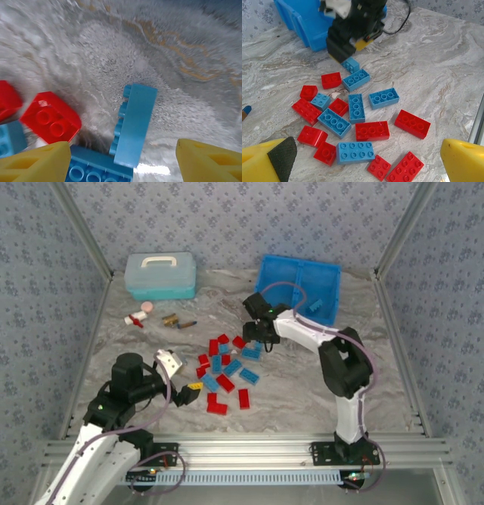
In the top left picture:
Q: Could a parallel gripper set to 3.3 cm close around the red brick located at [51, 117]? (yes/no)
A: no
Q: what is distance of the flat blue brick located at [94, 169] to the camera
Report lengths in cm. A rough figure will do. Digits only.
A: 13
